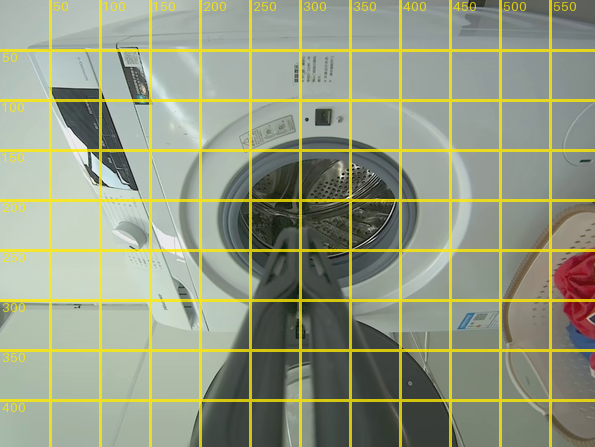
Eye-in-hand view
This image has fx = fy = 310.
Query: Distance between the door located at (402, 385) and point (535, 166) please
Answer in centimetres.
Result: 43.8
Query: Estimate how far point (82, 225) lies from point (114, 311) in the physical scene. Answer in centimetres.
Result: 53.2
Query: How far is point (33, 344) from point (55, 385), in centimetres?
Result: 33.5
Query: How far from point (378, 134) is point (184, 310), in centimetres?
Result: 53.8
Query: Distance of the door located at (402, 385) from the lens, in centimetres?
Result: 57.5
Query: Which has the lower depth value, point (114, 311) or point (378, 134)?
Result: point (378, 134)
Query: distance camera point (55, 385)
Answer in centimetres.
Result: 125.1
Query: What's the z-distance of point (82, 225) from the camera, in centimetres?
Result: 133.3
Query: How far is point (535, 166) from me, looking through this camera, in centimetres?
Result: 44.9
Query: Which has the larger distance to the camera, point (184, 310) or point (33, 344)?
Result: point (33, 344)
